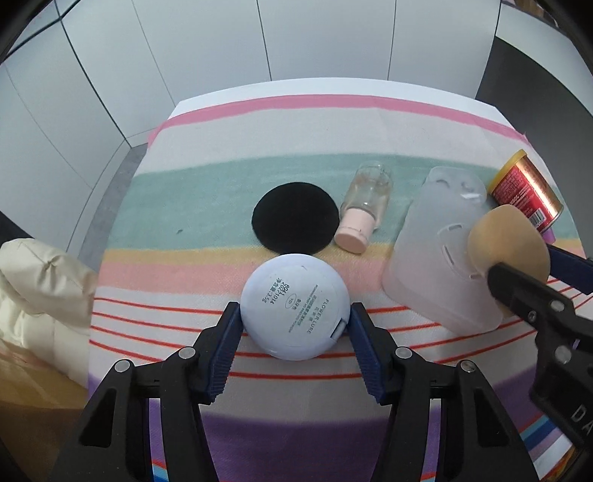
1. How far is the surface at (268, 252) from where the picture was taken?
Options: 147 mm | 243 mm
147 mm
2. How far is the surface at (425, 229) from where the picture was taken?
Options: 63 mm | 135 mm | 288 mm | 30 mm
135 mm
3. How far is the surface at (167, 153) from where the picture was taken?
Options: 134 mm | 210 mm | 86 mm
210 mm
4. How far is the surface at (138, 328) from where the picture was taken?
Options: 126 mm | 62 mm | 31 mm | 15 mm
126 mm
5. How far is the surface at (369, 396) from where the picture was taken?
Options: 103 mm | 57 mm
103 mm
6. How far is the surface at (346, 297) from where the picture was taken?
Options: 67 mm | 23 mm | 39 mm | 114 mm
114 mm
